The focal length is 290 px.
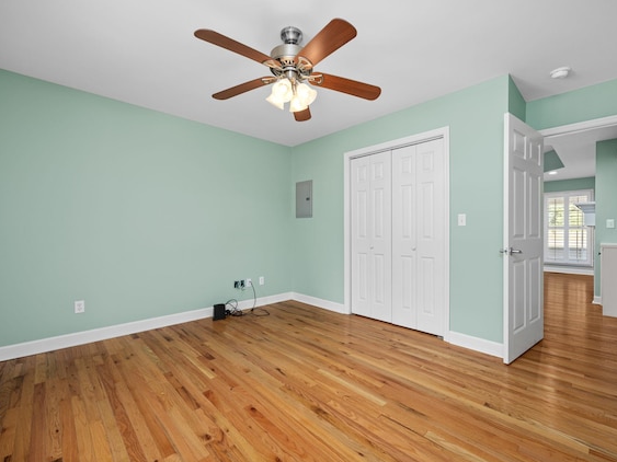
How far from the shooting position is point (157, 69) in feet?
8.32

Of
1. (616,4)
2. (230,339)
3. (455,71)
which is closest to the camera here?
(616,4)

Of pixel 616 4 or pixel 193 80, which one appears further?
pixel 193 80

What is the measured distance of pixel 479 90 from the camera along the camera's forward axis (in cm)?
261

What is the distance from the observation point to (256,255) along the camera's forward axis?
4324 millimetres

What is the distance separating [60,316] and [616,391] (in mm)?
4609

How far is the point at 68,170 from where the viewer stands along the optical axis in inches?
115

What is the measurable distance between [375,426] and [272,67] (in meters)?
2.31

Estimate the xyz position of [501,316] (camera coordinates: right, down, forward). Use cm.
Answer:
(173, 77, 249)

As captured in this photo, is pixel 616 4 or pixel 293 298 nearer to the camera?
pixel 616 4

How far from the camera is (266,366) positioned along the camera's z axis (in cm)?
243

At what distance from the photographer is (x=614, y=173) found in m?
4.26

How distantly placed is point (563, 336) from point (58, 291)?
509cm

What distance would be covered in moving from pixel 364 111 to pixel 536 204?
2.03 m

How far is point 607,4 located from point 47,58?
13.0 ft

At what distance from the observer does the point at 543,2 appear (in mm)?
1665

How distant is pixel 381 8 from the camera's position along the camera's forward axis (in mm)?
1758

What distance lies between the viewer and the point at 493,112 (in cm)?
253

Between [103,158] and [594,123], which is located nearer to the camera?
[594,123]

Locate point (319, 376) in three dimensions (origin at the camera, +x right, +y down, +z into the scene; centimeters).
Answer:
(9, 113, 224)

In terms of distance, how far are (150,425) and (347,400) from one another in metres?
1.20

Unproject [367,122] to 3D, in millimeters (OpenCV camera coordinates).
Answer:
(757, -1373, 3603)

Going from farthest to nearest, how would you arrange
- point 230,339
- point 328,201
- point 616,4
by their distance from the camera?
point 328,201 → point 230,339 → point 616,4
